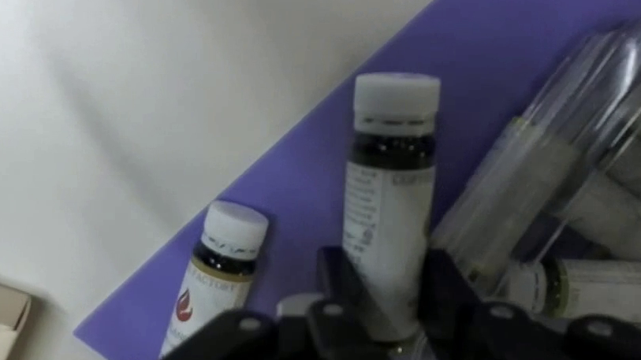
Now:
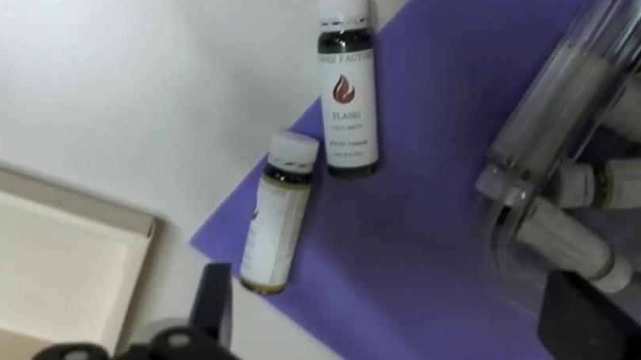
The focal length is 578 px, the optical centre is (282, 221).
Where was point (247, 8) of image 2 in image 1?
[173, 35]
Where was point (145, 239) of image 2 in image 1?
[11, 332]
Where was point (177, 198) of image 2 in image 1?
[57, 272]
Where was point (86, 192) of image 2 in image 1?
out of view
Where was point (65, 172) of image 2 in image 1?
out of view
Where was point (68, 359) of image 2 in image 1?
on the gripper
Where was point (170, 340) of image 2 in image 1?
on the gripper
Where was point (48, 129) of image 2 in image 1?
out of view
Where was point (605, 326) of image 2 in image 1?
on the gripper
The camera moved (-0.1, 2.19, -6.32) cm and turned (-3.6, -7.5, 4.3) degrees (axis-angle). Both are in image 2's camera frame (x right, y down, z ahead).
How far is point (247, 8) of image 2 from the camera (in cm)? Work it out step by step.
Match in image 1: (173, 35)
Lens distortion: small
Corrected for the turn = (173, 35) rotated by (3.6, 7.5, -4.3) degrees = (233, 4)
Parallax in x = 233 - 247 = -14 px
Pixels from centre = 233 - 282 = -49 px
Depth = (focal length * move right - pixels from centre * move ahead) / parallax = (578 * (-0.1) - (-49) * (-6.32)) / (-14) = (-57.8 - 309.68) / (-14) = -367.48 / (-14) = 26.2 cm
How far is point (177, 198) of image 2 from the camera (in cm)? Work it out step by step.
Match in image 1: (57, 272)
Lens distortion: small
Corrected for the turn = (57, 272) rotated by (3.6, 7.5, -4.3) degrees = (144, 247)
Parallax in y = 247 - 198 = 49 px
Pixels from centre = 247 - 221 = 26 px
Depth = (focal length * move down - pixels from centre * move ahead) / parallax = (578 * 2.19 - 26 * (-6.32)) / 49 = (1265.82 - (-164.32)) / 49 = 1430.14 / 49 = 29.2 cm
